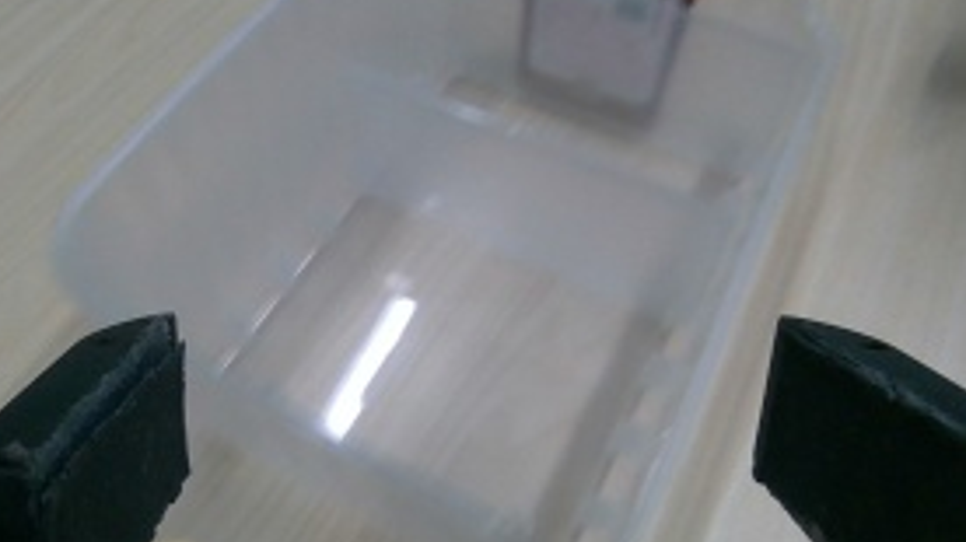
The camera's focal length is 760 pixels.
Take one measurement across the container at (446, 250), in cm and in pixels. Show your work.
Physical size ≈ 15.3 cm
Edges: (246, 25), (746, 286)
Size in the image = √((746 − 246)² + (286 − 25)²) = 564 px
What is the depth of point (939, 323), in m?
0.257
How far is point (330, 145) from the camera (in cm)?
26.3
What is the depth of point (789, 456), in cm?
9.0
